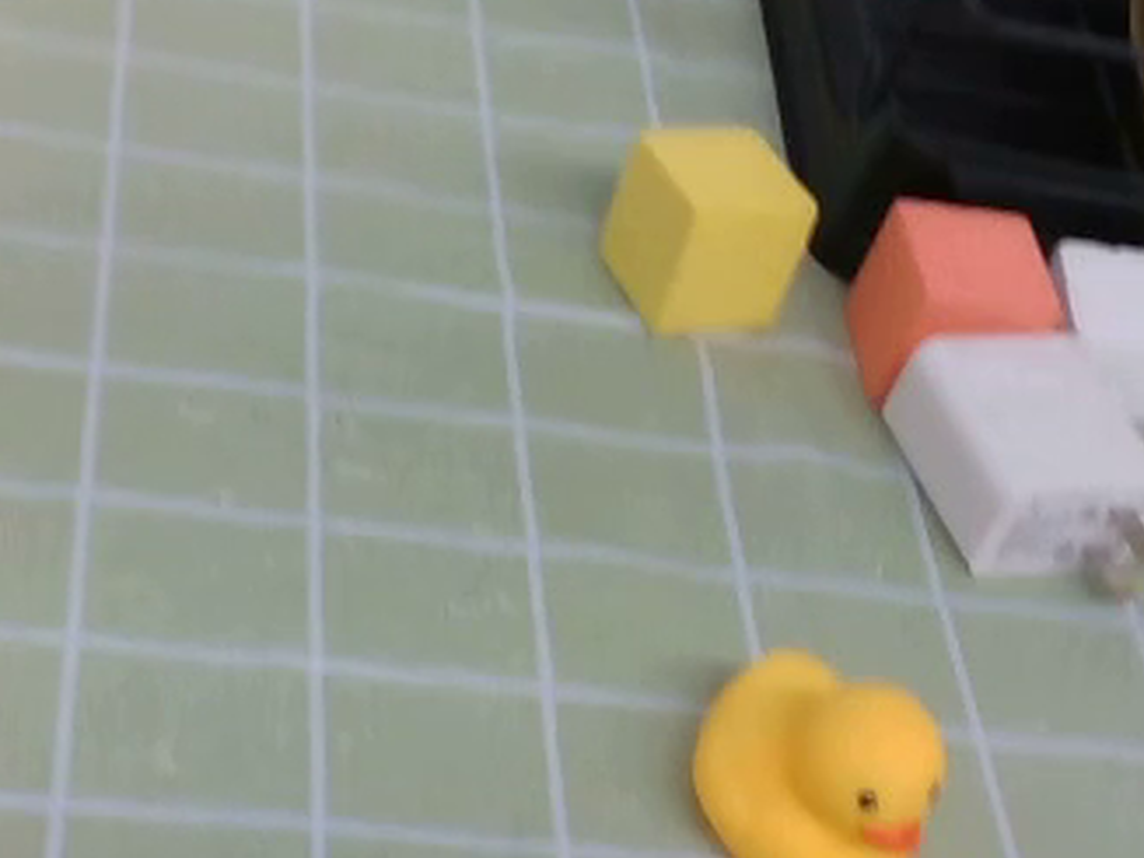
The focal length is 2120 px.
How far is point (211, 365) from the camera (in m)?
0.462
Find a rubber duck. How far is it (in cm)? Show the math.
Pixel: (820, 779)
Endpoints: (697, 737), (925, 818)
Apparent size = sqrt((925 - 697)**2 + (818 - 737)**2) = 242 px
Real size ~ 4.8 cm
Depth = focal length * real size / apparent size = 2120 * 4.8 / 242 = 42.0 cm
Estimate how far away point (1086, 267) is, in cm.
52.3
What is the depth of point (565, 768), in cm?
41.2
